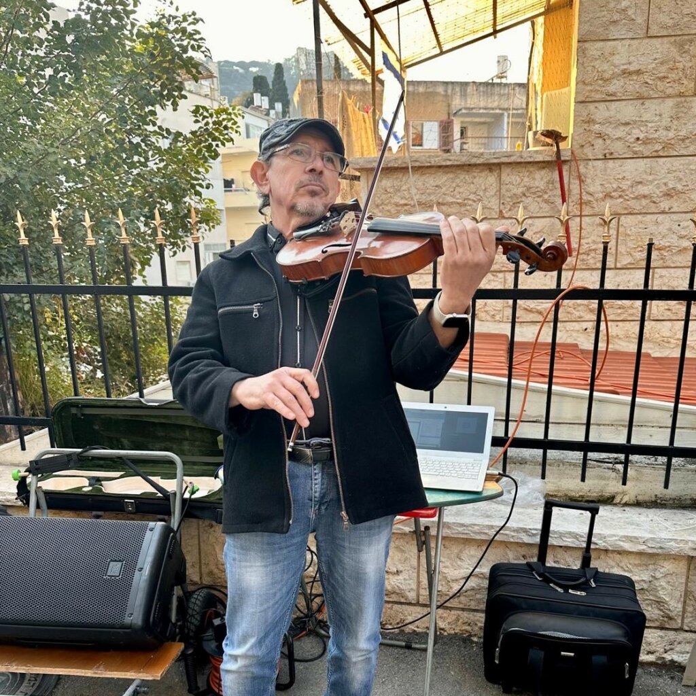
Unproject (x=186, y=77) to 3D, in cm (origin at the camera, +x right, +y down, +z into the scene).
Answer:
(-226, -378, 701)

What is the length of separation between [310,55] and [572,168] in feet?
36.6

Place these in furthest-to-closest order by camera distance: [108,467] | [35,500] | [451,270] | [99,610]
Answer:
[108,467] → [35,500] → [99,610] → [451,270]

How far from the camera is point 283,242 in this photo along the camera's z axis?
5.25 feet

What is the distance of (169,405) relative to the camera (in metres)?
2.54

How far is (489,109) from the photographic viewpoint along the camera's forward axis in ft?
94.4

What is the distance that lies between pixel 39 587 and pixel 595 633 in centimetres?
209

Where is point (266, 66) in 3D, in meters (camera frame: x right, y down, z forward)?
(-8.71, -29.87, 53.31)

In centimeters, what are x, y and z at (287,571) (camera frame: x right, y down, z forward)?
(-19, 69, 154)

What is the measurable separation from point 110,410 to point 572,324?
3702 millimetres

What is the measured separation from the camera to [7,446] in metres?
3.10

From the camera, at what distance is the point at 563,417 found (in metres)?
2.97

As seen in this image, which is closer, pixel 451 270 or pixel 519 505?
pixel 451 270

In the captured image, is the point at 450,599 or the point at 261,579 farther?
the point at 450,599

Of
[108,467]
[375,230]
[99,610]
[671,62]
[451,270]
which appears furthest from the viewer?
[671,62]

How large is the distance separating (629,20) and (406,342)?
13.4ft

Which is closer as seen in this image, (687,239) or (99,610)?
(99,610)

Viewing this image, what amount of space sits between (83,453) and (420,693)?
1.80 m

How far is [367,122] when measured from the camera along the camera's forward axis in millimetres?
6156

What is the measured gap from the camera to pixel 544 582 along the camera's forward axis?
2090 millimetres

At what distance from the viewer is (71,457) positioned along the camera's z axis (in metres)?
2.17

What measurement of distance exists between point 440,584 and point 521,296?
1.45 meters

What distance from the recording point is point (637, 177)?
4164mm
